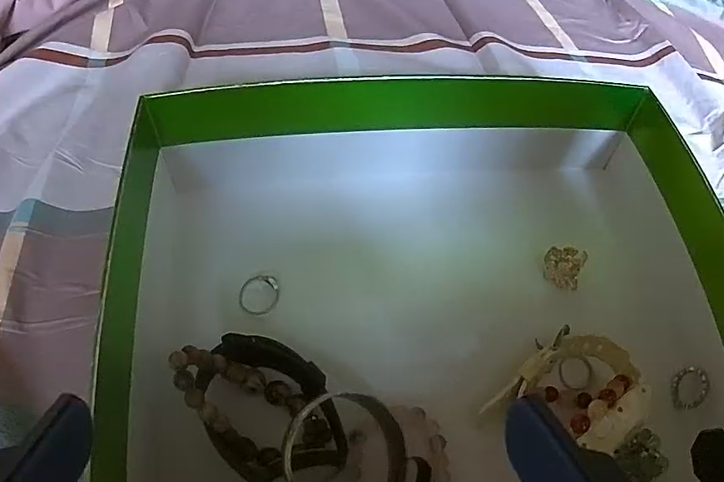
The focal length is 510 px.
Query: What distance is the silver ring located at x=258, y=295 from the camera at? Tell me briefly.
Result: Along the camera's viewing axis, the silver ring located at x=258, y=295 is 24.8 centimeters out.
